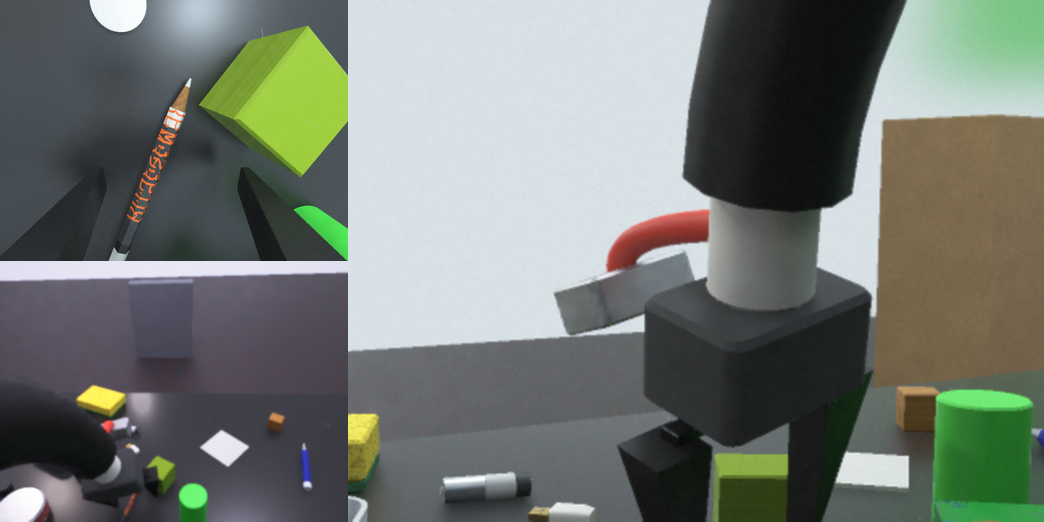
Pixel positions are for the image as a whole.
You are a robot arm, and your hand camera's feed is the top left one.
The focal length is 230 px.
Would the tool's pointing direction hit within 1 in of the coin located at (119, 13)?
no
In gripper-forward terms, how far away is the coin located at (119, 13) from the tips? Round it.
1 in
